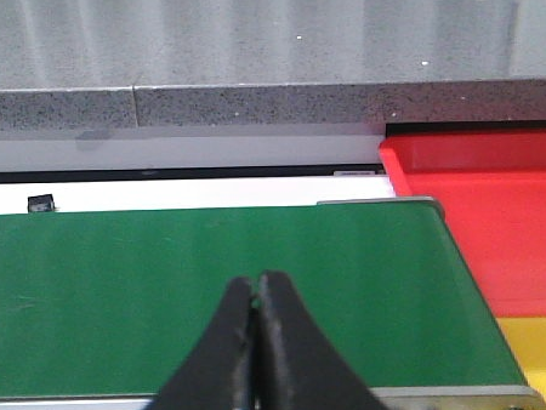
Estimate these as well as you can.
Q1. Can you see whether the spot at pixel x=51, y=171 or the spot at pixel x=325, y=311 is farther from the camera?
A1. the spot at pixel x=51, y=171

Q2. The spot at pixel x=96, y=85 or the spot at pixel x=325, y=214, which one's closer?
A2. the spot at pixel x=325, y=214

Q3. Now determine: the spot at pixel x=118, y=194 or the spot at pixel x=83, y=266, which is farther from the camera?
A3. the spot at pixel x=118, y=194

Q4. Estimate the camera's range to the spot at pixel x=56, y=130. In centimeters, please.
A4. 53.1 centimeters

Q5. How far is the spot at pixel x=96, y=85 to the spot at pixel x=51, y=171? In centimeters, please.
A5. 11.0 centimeters

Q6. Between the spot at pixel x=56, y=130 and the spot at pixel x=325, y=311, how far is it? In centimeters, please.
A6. 34.4 centimeters

